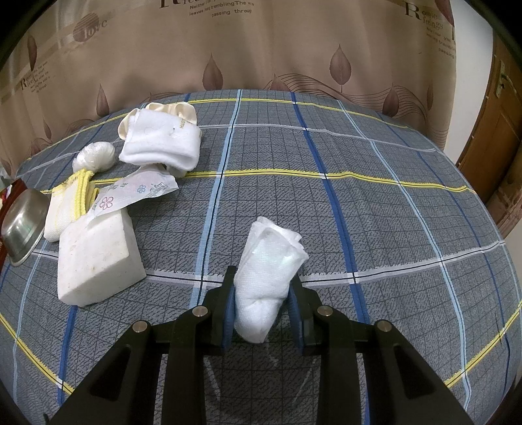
Could you tell me the width of the white cloth at (274, 254)? Report lengths in centimetres. Answer: 2.7 centimeters.
What's the straight distance from the white foam block at (98, 256) over to the white cloth at (274, 254)? Report lengths in centimetres. Answer: 11.0 centimeters.
